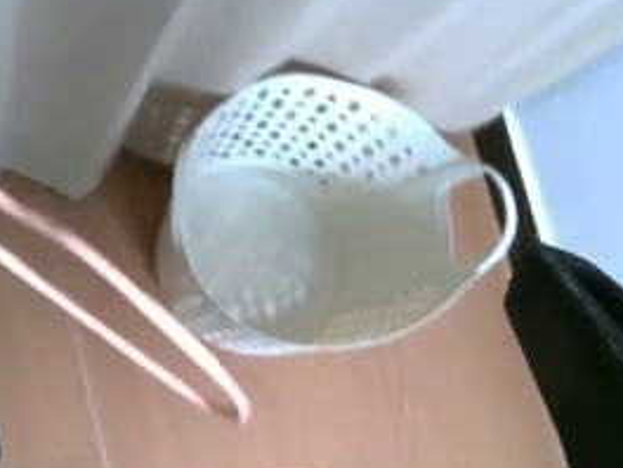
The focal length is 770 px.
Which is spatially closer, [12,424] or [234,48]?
[234,48]

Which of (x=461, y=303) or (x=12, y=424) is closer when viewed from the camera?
(x=12, y=424)

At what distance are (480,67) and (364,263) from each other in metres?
0.348

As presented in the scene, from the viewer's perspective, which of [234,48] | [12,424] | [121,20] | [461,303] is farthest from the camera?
[461,303]

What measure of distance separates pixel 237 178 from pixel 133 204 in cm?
18.7

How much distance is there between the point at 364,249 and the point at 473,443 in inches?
17.26

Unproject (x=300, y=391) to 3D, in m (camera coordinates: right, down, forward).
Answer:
(-0.021, 0.274, 1.346)

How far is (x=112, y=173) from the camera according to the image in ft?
4.270

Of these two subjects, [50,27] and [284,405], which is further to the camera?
[284,405]

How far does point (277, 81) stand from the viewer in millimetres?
1108

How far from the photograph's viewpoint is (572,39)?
124.6 cm

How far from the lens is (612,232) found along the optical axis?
1394 mm

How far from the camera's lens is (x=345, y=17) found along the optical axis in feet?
3.358

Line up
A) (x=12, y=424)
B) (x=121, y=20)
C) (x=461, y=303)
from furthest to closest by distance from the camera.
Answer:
1. (x=461, y=303)
2. (x=12, y=424)
3. (x=121, y=20)

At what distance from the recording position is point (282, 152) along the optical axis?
1.325 meters

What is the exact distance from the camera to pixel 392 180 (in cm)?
125.9

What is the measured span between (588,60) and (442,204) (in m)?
0.364

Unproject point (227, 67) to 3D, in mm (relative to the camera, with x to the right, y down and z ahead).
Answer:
(-108, -207, 989)

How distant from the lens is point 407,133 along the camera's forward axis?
1.190 metres

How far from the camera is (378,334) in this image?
3.591 ft

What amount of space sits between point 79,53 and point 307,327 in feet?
2.237

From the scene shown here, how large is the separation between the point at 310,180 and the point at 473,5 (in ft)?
1.537

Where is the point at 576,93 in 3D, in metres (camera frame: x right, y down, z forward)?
(0.430, -0.229, 1.405)
